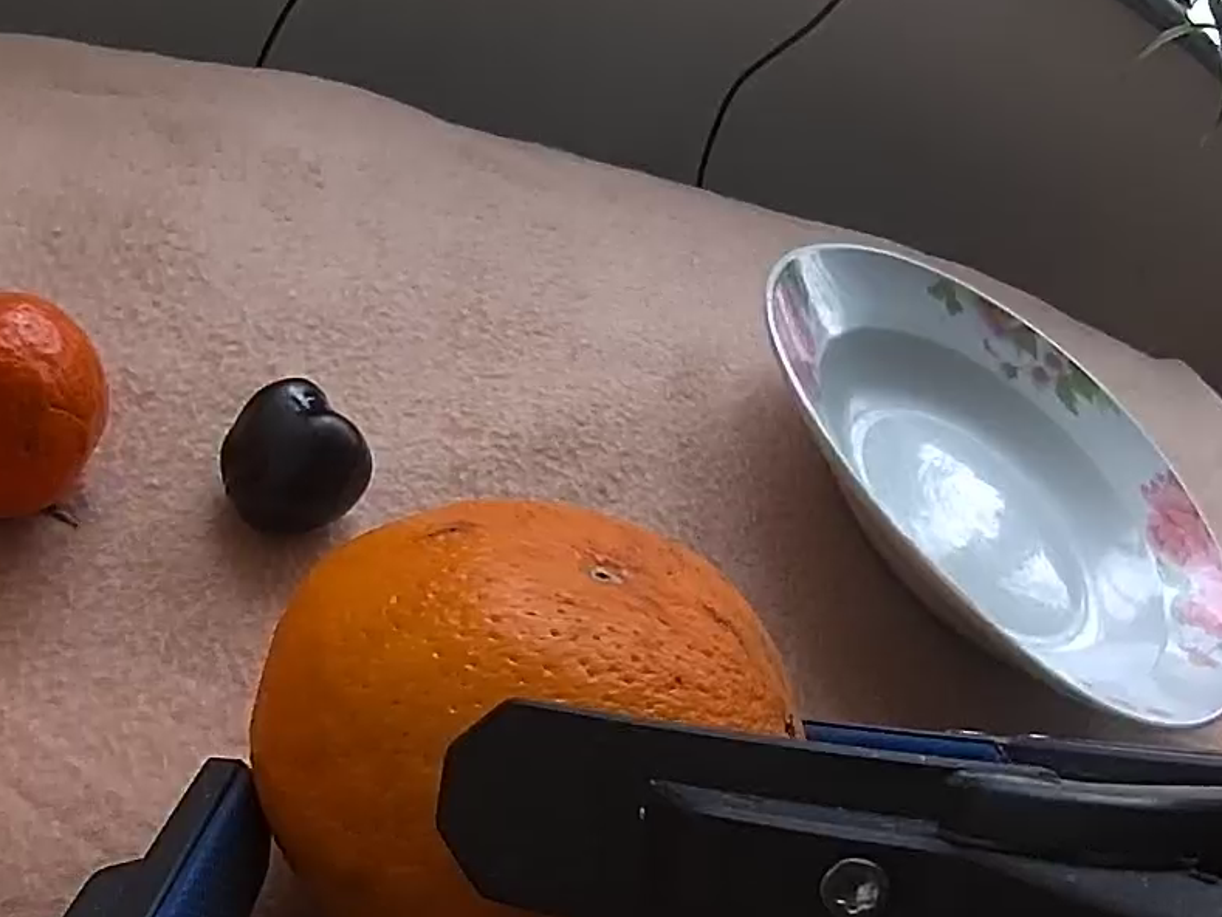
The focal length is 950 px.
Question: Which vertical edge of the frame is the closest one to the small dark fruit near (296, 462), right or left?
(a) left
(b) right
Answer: a

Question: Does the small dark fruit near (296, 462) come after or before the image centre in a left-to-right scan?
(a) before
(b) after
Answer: a

